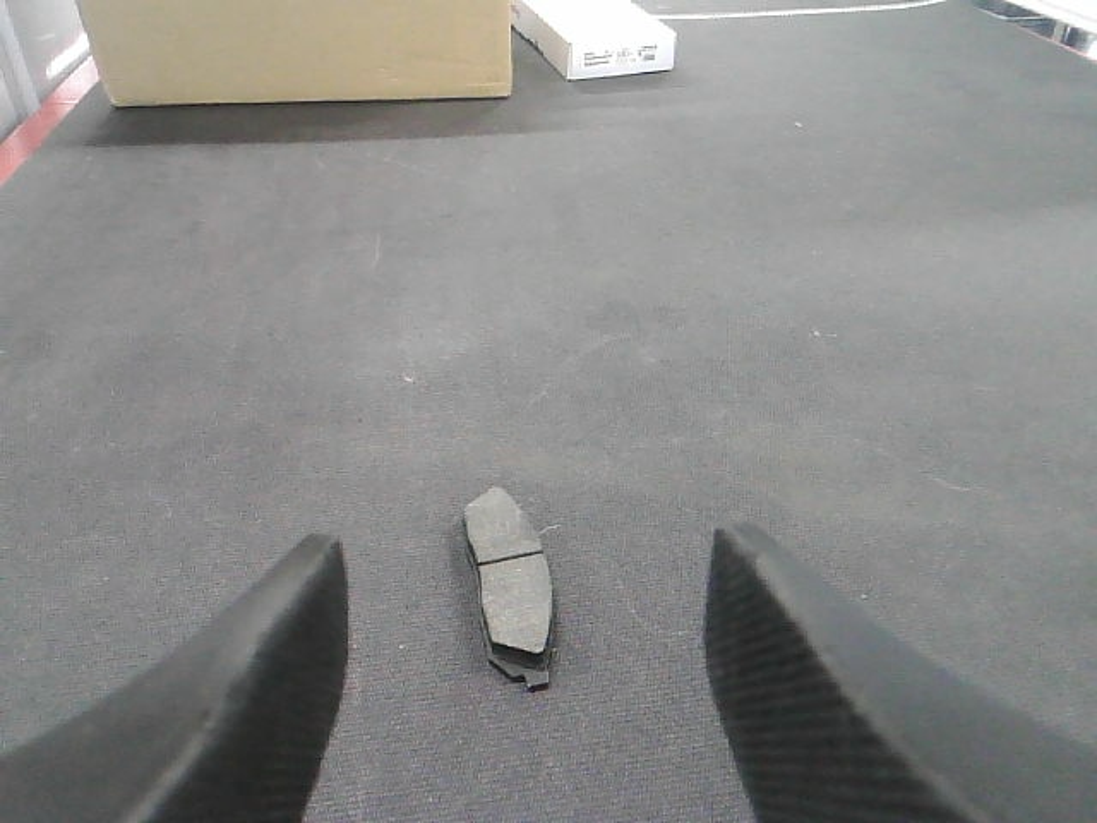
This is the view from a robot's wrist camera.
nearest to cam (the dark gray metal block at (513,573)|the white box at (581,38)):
dark gray metal block
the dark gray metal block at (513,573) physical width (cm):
3.3
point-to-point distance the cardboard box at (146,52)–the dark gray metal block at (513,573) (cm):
79.4
